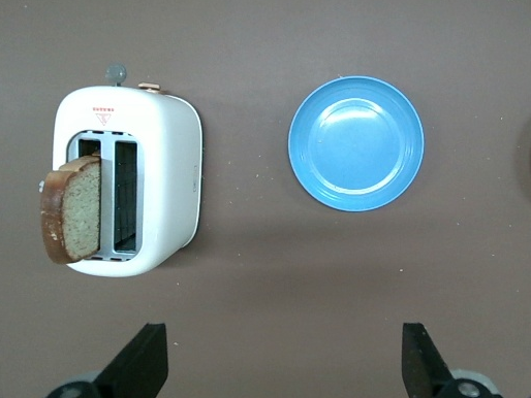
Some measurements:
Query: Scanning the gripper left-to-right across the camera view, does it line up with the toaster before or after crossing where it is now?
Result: before
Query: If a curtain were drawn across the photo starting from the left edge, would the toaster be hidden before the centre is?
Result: yes
